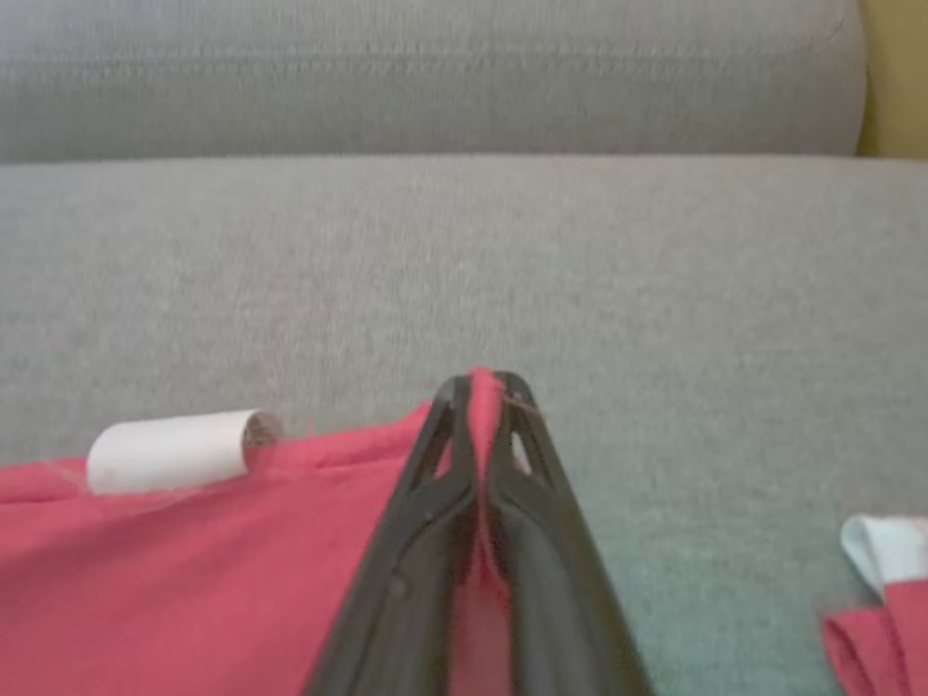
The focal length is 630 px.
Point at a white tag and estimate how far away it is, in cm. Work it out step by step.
Position in the image: (179, 450)
Edges: (86, 462), (273, 443)
Apparent span = √((273 - 86)² + (462 - 443)²) = 188 px
Actual span ≈ 4.3 cm
Distance = focal length · actual span / apparent span = 630 · 4.3 / 188 = 14.4 cm
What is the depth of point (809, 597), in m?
0.142
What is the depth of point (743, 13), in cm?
32.8
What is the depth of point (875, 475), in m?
0.158
